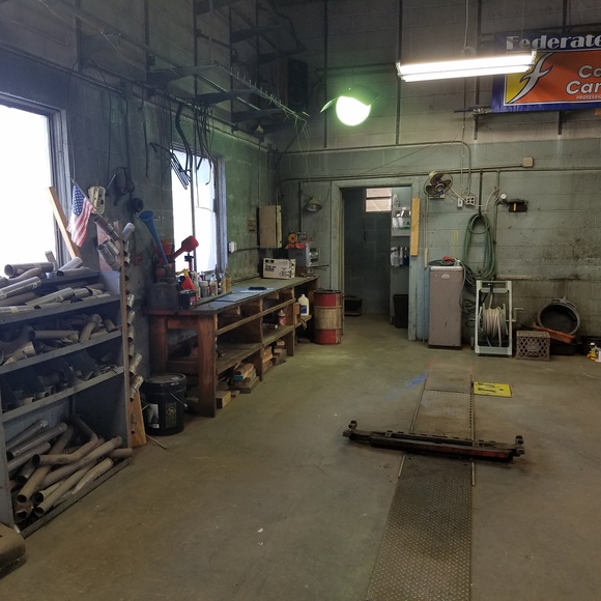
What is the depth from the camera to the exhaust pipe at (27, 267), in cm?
323.6
